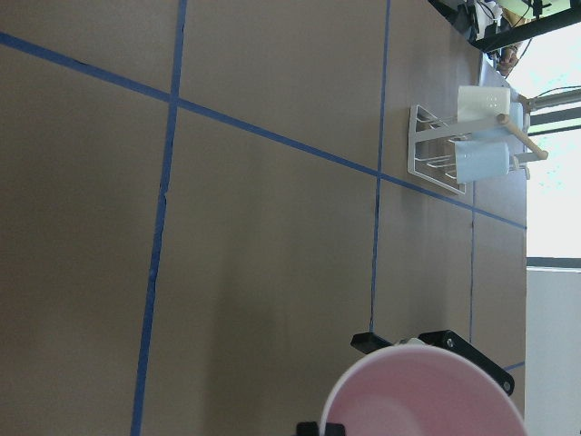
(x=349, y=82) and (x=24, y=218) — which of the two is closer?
(x=24, y=218)

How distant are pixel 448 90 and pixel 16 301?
2.926ft

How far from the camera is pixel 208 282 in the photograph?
18.83 inches

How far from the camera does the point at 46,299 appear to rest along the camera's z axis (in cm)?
36.3

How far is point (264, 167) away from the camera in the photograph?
1.782ft

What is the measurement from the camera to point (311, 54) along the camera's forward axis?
61.3cm

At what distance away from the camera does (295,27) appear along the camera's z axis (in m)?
0.592

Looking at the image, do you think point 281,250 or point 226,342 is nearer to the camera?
point 226,342

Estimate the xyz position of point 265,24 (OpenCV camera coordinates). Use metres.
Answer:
(-0.033, -0.256, 0.552)

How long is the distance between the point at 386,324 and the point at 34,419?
536mm

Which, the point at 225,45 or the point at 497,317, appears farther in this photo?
the point at 497,317

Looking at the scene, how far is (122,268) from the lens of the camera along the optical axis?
0.410 m

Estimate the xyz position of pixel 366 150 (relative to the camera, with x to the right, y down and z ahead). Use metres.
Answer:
(0.125, -0.117, 0.704)

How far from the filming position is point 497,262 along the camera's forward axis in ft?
3.609

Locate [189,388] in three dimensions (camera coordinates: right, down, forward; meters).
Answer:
(-0.110, 0.182, 0.458)

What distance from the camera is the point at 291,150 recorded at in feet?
1.899

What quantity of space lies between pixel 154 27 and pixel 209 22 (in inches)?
2.89

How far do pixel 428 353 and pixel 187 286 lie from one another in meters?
0.281

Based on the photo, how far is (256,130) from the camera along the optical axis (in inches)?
21.06

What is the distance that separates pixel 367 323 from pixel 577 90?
1.070m

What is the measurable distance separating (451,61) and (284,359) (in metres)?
0.761

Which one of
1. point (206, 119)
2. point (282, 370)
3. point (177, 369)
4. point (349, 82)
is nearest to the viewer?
point (177, 369)

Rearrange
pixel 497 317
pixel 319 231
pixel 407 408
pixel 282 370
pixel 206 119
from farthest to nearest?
pixel 497 317 > pixel 319 231 > pixel 282 370 > pixel 206 119 > pixel 407 408
